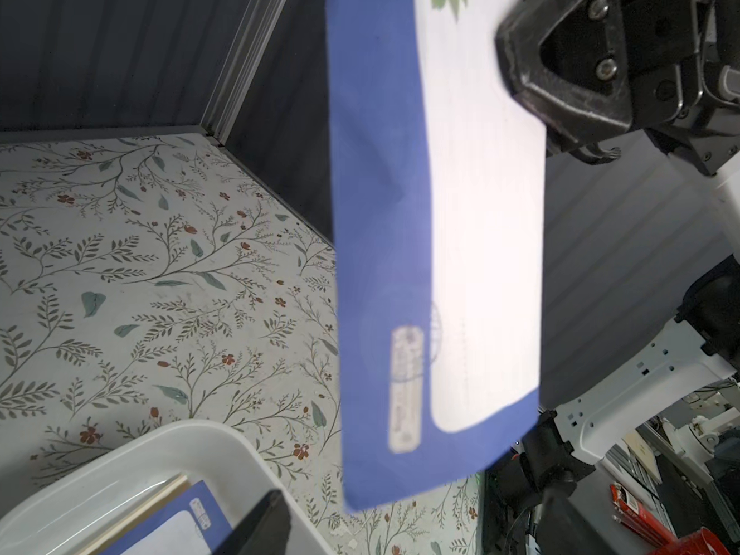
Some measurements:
the stationery paper seen at x=436, y=144 L-R distance from jaws (cm; use signs: + is right)	0.5
the stationery paper seen at x=436, y=144 vertical alignment error from the tool axis, hand camera (cm; use signs: + is down)	-7.9
